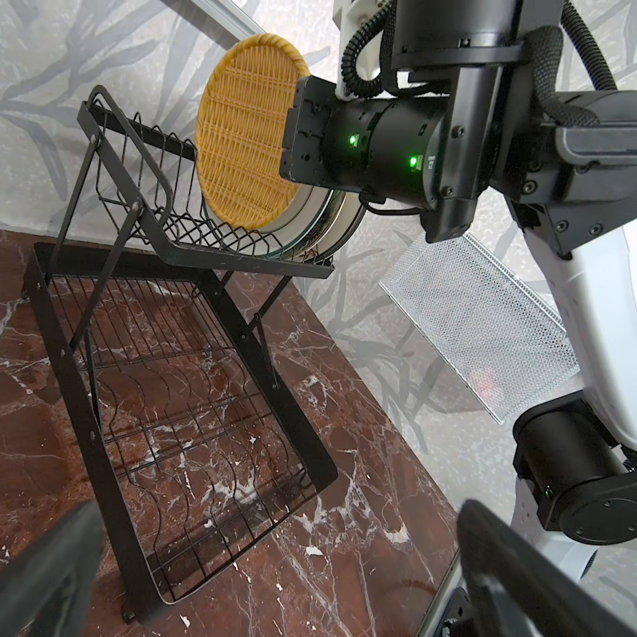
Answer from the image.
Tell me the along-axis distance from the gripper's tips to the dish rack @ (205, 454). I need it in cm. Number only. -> 28.2
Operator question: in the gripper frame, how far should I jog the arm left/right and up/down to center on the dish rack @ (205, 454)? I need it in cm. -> left 9.7, down 27.7
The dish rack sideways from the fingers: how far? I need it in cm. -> left 9.7
